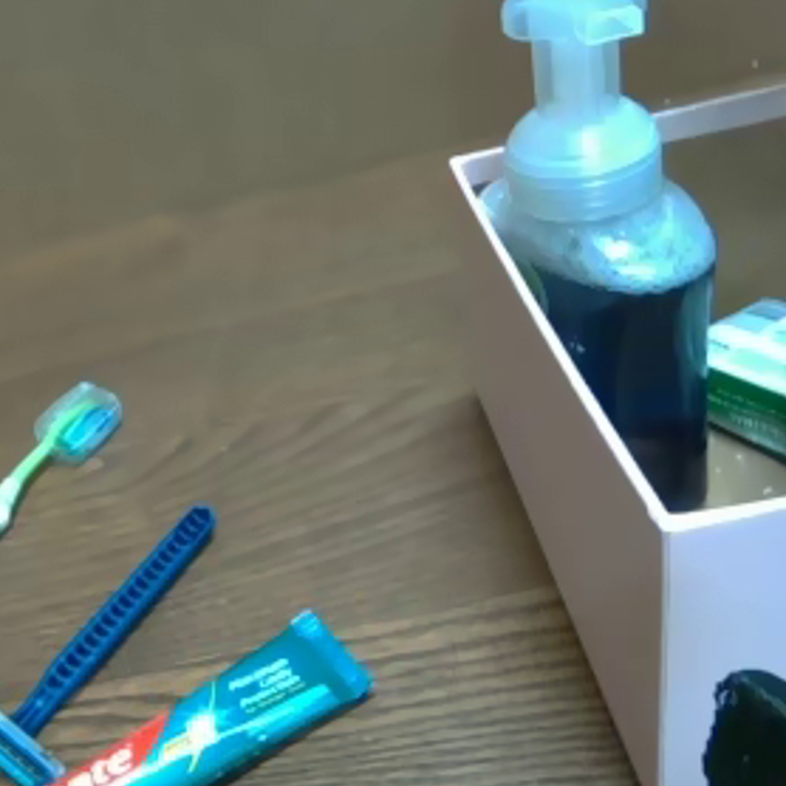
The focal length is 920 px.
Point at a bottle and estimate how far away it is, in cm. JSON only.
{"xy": [600, 224], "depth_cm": 24.6}
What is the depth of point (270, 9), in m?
0.53
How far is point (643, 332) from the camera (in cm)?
25.1
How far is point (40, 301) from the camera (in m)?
0.54
